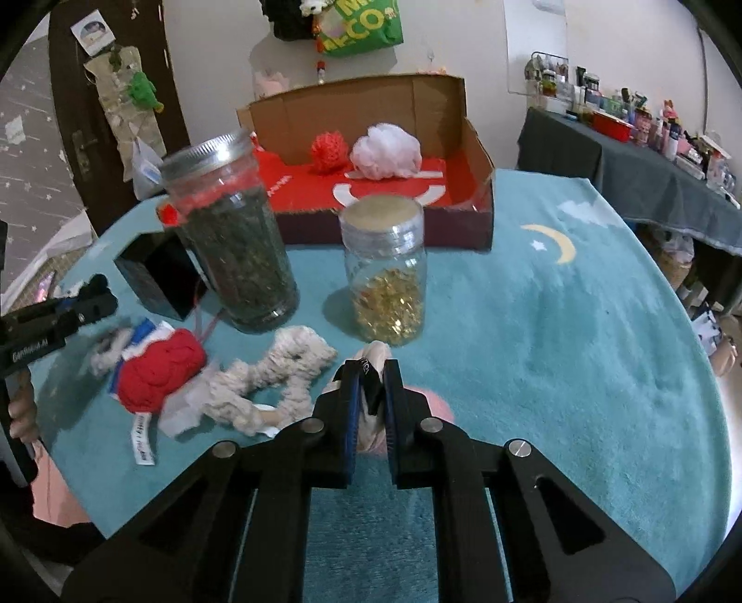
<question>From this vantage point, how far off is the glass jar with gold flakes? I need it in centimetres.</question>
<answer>12.9 cm</answer>
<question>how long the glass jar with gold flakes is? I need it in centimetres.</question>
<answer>8.4 cm</answer>
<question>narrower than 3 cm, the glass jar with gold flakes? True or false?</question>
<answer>false</answer>
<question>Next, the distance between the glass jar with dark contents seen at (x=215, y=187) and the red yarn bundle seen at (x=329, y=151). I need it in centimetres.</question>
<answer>28.1 cm</answer>
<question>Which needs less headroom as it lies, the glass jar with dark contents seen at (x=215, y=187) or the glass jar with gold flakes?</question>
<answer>the glass jar with gold flakes</answer>
